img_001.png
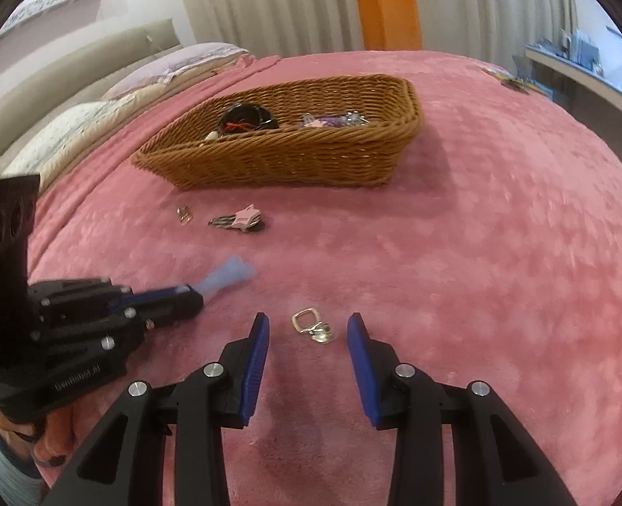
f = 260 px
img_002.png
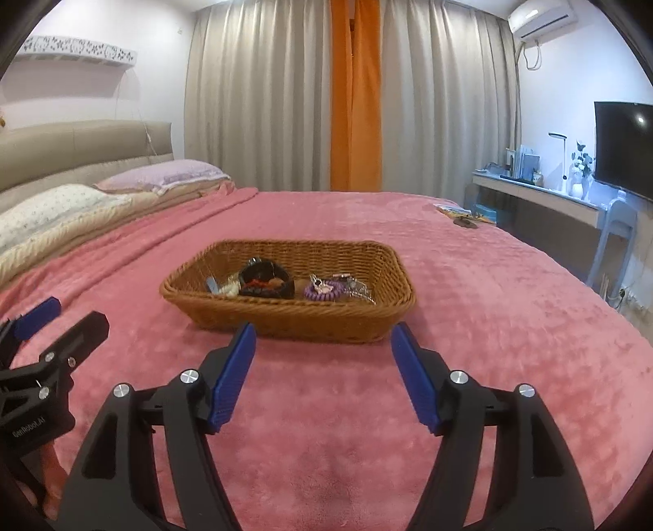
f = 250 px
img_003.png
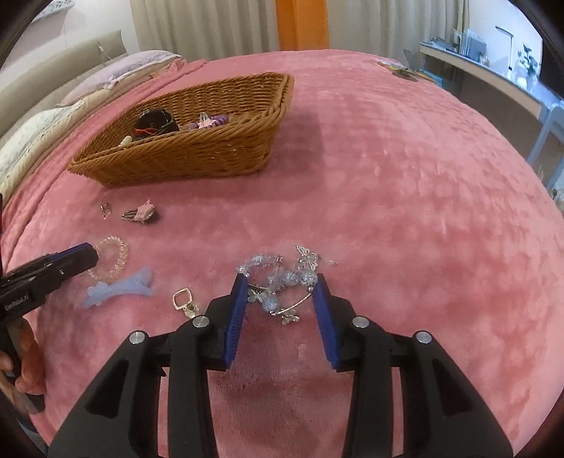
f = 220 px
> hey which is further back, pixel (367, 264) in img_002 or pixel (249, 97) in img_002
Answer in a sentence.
Between pixel (367, 264) in img_002 and pixel (249, 97) in img_002, the greater distance from the camera belongs to pixel (249, 97) in img_002.
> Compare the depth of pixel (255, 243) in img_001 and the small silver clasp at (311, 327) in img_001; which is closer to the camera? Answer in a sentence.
Between pixel (255, 243) in img_001 and the small silver clasp at (311, 327) in img_001, the one that comes first in depth is the small silver clasp at (311, 327) in img_001.
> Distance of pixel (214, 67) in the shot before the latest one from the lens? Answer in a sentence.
Pixel (214, 67) in the shot before the latest one lies at roughly 63.7 inches from the camera.
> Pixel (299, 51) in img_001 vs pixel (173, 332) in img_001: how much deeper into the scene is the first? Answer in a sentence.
The difference in camera distance, pixel (299, 51) in img_001 minus pixel (173, 332) in img_001, is 54.9 inches.
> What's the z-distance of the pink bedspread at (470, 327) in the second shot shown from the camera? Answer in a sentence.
By my estimate, the pink bedspread at (470, 327) in the second shot shown is 10.8 inches from the camera.
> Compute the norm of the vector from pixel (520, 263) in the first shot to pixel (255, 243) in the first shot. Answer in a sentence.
In the real scene, pixel (520, 263) in the first shot and pixel (255, 243) in the first shot are separated by 7.2 inches, point to point.
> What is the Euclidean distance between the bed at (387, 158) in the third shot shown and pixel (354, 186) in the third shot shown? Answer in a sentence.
The real-world distance between the bed at (387, 158) in the third shot shown and pixel (354, 186) in the third shot shown is approximately 2.5 inches.
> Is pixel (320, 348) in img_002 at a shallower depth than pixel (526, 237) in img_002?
yes
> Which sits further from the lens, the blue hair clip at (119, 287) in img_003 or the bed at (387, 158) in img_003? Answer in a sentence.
Of the bed at (387, 158) in img_003 and the blue hair clip at (119, 287) in img_003, the one farther from the camera is the bed.
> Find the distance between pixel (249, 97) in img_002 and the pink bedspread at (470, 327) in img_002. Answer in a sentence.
Between pixel (249, 97) in img_002 and the pink bedspread at (470, 327) in img_002, the distance is 89.2 inches.
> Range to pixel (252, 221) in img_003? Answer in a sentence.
From where the picture was taken, pixel (252, 221) in img_003 is about 6.2 inches away.
